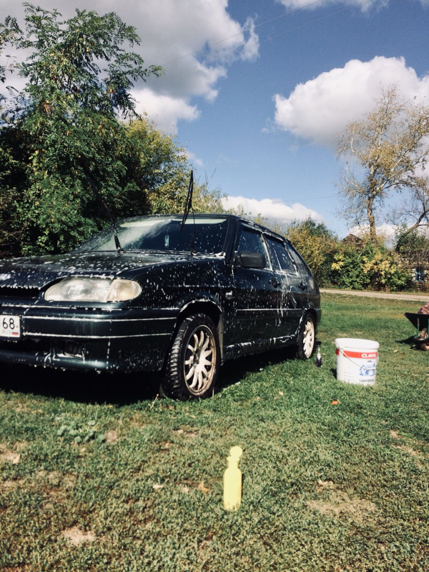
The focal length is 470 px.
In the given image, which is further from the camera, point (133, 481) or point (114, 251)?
point (114, 251)

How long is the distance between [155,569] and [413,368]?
5266 mm

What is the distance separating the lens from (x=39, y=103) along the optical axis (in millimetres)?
14656

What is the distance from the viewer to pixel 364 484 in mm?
2588

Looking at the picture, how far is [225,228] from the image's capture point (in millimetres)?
4730

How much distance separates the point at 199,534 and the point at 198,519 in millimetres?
106

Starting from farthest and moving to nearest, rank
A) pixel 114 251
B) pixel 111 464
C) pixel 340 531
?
pixel 114 251 > pixel 111 464 > pixel 340 531

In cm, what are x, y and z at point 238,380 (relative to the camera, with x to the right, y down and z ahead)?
(25, 98, 485)

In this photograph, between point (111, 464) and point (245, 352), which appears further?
point (245, 352)

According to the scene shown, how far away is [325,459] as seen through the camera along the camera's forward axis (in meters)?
2.86

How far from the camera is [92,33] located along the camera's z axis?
16.5 meters

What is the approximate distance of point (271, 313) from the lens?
17.1 ft

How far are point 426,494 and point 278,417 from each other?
50.8 inches

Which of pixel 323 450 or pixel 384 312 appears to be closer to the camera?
pixel 323 450

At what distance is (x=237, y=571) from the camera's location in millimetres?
1799

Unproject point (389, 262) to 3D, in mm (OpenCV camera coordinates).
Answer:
(12402, -1699, 33250)

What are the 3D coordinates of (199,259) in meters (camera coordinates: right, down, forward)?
(-0.13, -0.23, 4.09)

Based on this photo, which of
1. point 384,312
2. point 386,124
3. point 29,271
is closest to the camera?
point 29,271

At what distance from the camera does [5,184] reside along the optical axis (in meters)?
13.6

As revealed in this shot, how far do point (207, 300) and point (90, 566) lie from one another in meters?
2.40

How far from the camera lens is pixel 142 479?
96.3 inches

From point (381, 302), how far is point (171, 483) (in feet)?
68.1

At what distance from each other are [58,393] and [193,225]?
2002mm
